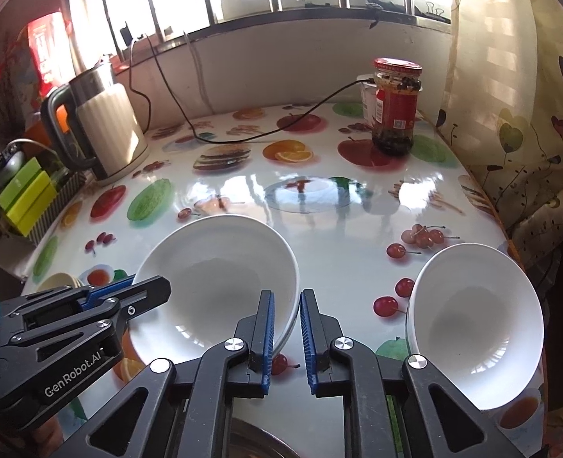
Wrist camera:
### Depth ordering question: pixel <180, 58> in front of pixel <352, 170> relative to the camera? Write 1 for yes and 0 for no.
0

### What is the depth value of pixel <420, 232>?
~21.6 centimetres.

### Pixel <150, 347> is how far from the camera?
~11.5 centimetres.

